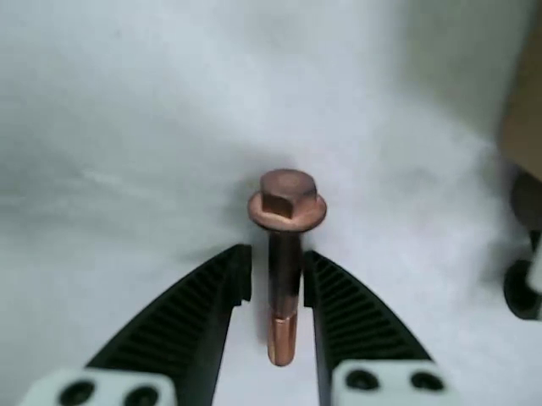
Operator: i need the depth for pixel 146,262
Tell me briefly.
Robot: The camera is separated from pixel 146,262 by 4.8 inches.
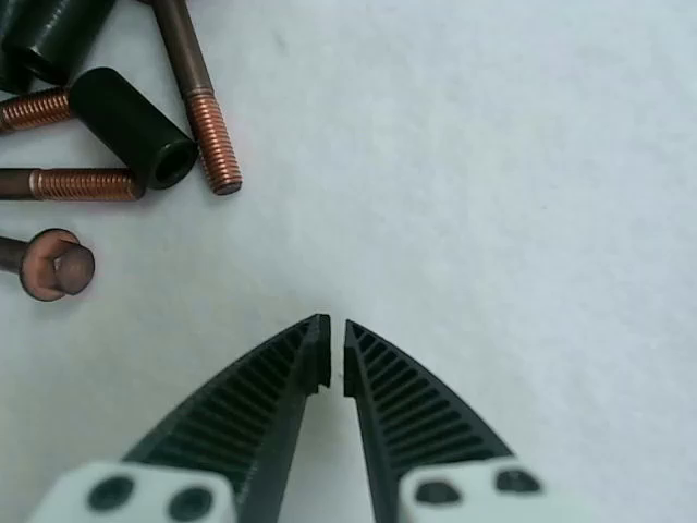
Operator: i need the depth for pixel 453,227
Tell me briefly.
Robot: The camera is separated from pixel 453,227 by 5.6 inches.
